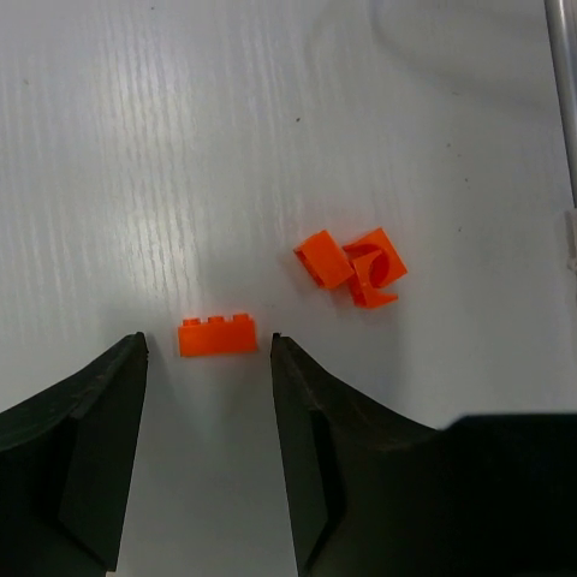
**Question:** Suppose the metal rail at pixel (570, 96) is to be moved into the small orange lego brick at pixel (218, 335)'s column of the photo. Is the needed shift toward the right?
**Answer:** No.

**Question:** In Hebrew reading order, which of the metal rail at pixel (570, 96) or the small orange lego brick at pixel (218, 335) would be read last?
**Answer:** The small orange lego brick.

